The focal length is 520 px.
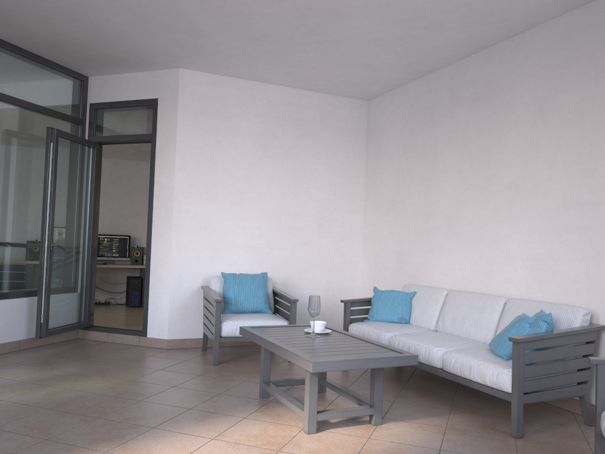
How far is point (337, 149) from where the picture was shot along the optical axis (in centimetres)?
621

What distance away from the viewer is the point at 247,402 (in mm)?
3634

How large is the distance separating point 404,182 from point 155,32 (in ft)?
9.43

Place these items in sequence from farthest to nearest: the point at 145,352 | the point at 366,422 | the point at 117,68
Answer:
the point at 117,68 > the point at 145,352 > the point at 366,422

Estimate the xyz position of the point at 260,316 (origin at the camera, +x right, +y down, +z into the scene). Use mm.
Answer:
(-399, 858, 5021)

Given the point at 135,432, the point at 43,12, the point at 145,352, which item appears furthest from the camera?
the point at 145,352

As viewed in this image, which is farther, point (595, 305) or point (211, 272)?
point (211, 272)

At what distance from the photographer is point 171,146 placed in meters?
5.44

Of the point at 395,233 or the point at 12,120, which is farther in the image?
the point at 395,233

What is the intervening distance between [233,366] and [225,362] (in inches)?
6.2

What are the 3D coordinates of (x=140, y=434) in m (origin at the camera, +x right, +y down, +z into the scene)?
(-0.91, 1.17, 2.96)

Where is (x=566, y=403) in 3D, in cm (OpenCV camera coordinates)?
(189, 126, 374)

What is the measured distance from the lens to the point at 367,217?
6.28 m

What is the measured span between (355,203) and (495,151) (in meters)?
2.13

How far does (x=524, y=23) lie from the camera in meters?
4.10

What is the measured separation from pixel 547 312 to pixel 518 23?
2.24 metres

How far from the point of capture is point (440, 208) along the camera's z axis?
16.7 ft

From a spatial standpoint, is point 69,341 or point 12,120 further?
point 69,341

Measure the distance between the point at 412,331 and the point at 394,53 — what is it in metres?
2.52

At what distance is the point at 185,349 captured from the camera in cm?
539

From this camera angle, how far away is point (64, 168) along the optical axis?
17.2ft

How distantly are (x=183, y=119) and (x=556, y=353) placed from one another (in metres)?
4.05

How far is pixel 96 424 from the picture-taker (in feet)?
10.2
